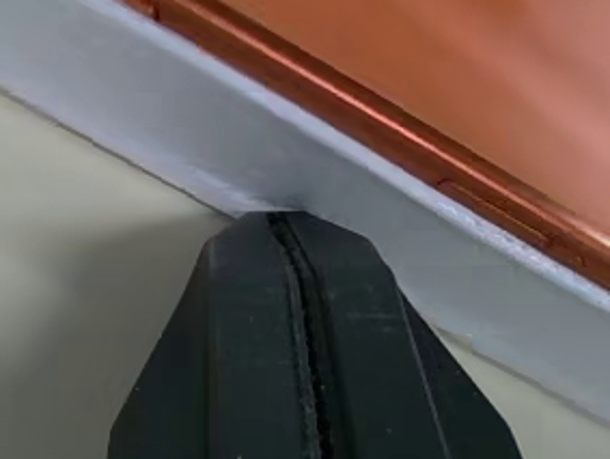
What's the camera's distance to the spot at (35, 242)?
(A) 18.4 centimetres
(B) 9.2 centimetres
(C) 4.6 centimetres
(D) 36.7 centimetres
B
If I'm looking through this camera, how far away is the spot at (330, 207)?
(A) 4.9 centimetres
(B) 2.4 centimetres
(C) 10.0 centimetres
C
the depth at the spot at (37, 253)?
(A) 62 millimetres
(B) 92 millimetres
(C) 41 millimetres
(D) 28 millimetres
B
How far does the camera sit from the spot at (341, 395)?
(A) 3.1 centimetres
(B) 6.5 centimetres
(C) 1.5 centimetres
B
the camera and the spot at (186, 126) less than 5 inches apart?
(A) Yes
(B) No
A
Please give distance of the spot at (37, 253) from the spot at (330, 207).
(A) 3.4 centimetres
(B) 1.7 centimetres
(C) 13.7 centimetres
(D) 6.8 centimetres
A
